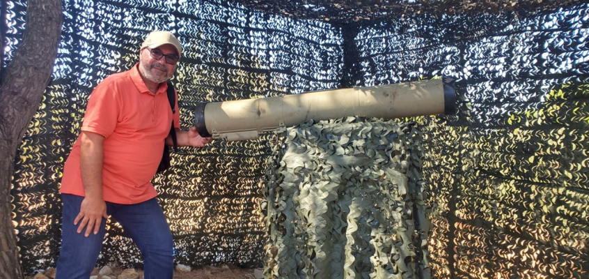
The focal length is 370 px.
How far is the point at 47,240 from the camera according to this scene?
2805mm

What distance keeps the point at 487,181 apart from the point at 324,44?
6.51 feet

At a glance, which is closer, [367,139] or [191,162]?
[367,139]

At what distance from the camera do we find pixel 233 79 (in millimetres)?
3471

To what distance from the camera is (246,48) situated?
11.5ft

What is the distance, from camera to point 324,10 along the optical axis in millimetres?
3385

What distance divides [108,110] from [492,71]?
2520 millimetres

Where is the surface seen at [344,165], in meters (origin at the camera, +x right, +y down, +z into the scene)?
(0.25, 0.13, 1.81)

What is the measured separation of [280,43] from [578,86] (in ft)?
7.84

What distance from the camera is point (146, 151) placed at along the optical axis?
2227 mm

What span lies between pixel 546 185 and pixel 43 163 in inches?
138

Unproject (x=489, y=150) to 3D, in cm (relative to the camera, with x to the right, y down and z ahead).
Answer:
(139, 8, 265)

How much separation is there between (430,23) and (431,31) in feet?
0.21

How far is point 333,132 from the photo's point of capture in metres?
1.88

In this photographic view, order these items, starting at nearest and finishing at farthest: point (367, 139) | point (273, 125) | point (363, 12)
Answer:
point (367, 139)
point (273, 125)
point (363, 12)

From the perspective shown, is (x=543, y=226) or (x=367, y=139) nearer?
(x=367, y=139)

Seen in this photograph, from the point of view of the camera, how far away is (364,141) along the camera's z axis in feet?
5.96

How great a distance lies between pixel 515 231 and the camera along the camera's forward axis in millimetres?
2506

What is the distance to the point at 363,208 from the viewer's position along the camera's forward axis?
179 centimetres

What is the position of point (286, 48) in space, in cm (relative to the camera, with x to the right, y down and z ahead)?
(-8, -89, 364)

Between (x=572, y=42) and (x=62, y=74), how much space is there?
3.50 meters

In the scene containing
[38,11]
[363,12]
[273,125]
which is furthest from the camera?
[363,12]
